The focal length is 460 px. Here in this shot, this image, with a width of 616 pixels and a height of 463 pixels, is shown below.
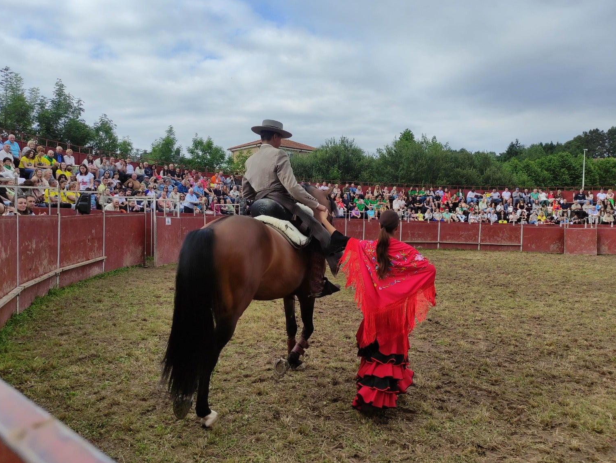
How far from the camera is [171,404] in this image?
4.06 m

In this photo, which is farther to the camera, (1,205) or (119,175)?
(119,175)

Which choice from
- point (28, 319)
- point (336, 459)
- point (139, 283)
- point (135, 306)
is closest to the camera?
point (336, 459)

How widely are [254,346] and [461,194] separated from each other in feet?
79.0

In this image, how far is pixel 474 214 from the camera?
2315 cm

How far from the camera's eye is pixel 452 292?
30.8 ft

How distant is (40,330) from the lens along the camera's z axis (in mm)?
5955

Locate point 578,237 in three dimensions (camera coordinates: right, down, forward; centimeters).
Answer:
(1048, 22, 1787)

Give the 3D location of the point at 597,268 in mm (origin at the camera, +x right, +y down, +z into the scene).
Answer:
(8392, 1059, 13381)

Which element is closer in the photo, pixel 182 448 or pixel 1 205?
pixel 182 448

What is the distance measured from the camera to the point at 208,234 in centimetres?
365

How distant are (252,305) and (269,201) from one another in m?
3.73

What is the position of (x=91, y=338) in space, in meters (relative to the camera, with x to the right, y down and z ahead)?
(-2.72, 1.34, 5.73)

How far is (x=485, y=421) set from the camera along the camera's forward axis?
3.85 metres

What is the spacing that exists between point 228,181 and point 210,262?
59.5ft

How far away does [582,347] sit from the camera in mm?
5863

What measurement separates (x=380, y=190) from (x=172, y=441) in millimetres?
21899

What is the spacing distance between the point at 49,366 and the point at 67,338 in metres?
1.08

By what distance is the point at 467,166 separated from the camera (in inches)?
1896

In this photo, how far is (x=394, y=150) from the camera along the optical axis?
49.2 metres

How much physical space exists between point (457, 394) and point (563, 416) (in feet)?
2.91

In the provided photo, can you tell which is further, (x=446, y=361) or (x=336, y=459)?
(x=446, y=361)

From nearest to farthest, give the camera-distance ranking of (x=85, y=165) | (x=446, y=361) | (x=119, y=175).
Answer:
(x=446, y=361) → (x=85, y=165) → (x=119, y=175)
